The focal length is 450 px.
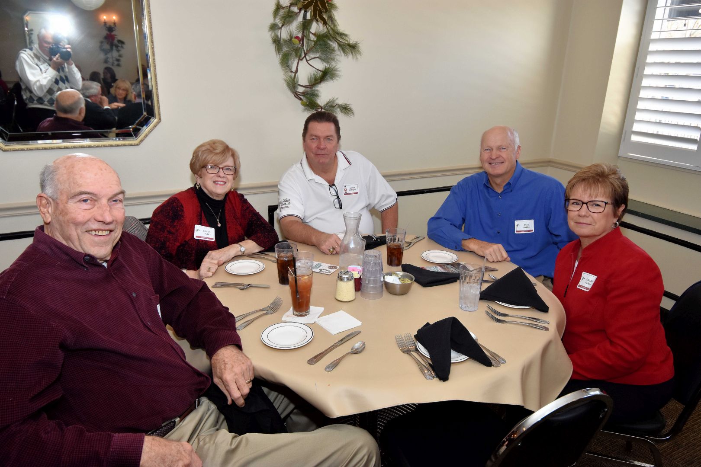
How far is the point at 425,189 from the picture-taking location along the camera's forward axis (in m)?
4.07

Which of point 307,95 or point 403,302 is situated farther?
point 307,95

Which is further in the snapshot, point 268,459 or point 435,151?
point 435,151

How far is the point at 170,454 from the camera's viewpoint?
1.21 m

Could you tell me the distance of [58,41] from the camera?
255 centimetres

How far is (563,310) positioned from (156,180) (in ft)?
8.51

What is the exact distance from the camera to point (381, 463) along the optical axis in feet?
5.72

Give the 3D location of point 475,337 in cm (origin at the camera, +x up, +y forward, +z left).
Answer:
(-36, 154, -43)

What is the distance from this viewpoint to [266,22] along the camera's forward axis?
3.11 metres

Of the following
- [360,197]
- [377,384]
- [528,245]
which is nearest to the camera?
[377,384]

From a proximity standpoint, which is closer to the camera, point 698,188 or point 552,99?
point 698,188

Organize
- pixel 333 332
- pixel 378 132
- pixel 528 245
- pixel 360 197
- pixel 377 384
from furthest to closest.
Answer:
1. pixel 378 132
2. pixel 360 197
3. pixel 528 245
4. pixel 333 332
5. pixel 377 384

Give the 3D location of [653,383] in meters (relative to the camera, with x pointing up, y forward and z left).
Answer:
(-0.57, 1.70, -1.14)

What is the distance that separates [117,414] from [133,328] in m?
0.24

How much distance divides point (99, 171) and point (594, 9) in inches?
162

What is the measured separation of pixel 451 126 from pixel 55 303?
3.47m

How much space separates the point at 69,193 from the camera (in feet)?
4.28

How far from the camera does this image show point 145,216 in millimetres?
3096

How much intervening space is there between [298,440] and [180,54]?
254 centimetres

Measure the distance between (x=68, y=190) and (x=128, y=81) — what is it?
1.79 meters

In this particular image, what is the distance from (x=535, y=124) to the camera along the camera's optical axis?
4.33 meters

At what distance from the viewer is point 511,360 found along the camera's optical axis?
1.42 metres

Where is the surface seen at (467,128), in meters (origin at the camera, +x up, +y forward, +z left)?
(0.95, 4.07, -1.05)
